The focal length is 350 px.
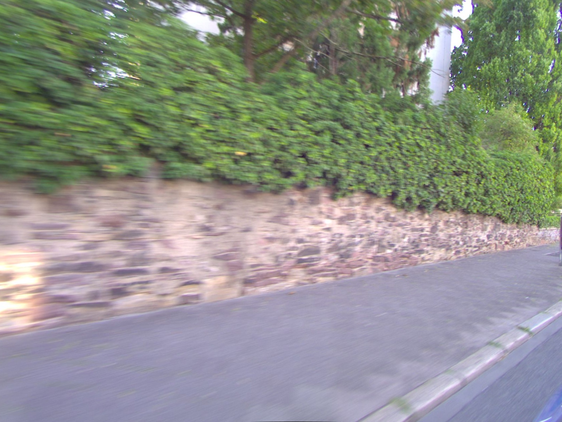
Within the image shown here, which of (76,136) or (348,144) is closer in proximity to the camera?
(76,136)

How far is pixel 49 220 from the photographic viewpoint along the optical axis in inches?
143

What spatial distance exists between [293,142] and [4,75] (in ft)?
10.8

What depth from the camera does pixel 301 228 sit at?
568 centimetres

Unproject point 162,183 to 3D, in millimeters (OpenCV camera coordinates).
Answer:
(-1432, -318, 4299)

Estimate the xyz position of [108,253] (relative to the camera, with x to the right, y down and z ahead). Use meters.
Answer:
(-1.92, 0.46, 3.97)

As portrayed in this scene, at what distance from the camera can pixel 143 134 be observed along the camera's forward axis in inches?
155

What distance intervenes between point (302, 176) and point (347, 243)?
177cm

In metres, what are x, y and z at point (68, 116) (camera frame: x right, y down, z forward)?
(-2.01, -0.86, 3.39)

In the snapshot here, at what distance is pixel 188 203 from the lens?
4490 millimetres

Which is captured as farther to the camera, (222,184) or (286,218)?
(286,218)

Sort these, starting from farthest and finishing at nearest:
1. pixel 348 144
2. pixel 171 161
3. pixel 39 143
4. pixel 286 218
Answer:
pixel 348 144 → pixel 286 218 → pixel 171 161 → pixel 39 143

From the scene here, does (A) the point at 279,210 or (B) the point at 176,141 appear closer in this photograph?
(B) the point at 176,141

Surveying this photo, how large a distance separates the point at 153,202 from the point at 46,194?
104 centimetres

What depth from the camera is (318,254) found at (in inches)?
234

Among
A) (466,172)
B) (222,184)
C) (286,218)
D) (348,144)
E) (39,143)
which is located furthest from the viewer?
(466,172)

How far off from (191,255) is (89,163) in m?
1.58

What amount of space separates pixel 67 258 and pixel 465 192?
28.2 ft

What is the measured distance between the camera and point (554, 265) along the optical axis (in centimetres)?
828

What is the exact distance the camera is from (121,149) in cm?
390

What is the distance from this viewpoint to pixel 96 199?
152 inches

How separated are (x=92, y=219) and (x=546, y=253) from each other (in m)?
11.9

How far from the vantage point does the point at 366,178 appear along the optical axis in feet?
20.5
